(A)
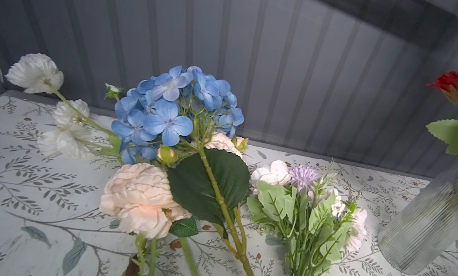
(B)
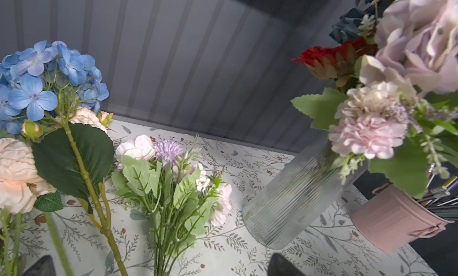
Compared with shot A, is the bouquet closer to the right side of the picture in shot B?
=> No.
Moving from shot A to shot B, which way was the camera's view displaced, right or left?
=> Right.
